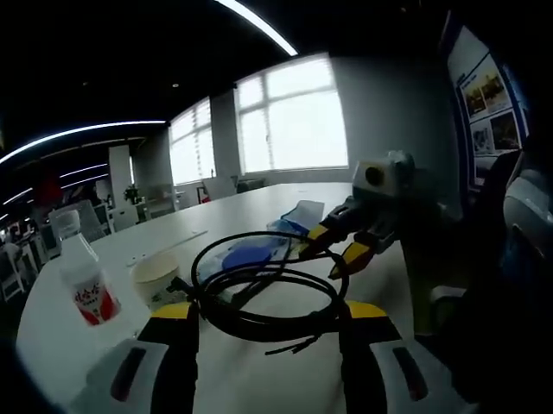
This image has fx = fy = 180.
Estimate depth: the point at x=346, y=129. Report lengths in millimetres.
Around 2008 millimetres
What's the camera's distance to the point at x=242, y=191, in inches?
Around 102.9 inches
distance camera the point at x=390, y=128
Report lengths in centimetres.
Around 168.7 centimetres
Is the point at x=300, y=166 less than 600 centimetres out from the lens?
Yep
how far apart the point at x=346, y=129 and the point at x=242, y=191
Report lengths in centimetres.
Around 168.1 centimetres
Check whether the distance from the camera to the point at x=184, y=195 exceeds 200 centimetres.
Yep
